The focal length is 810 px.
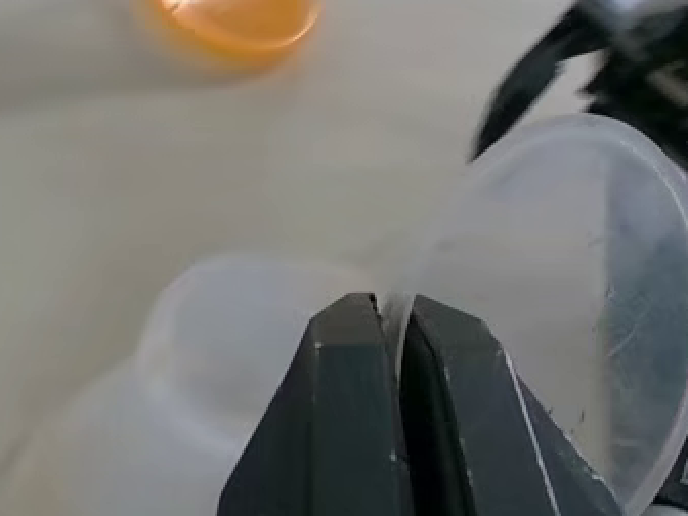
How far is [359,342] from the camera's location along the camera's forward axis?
0.078 metres

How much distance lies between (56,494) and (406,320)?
7.66 inches

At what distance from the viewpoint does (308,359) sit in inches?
2.97

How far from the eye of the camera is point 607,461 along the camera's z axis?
13.2cm

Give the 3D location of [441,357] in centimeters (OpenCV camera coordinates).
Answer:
(0.9, 0.9, 7.6)

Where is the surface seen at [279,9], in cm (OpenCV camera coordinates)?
(-3.3, -12.5, 40.4)

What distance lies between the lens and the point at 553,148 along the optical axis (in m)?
0.125

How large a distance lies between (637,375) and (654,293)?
1.4 cm

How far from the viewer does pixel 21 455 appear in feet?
0.808

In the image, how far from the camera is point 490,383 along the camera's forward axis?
0.240ft

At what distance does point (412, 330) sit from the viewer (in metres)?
0.084

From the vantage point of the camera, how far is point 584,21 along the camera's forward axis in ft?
0.942

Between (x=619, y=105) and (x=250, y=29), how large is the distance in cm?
18.5

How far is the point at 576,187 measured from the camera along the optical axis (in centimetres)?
12.9

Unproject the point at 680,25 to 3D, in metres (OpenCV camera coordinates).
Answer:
(0.109, -0.076, 0.263)
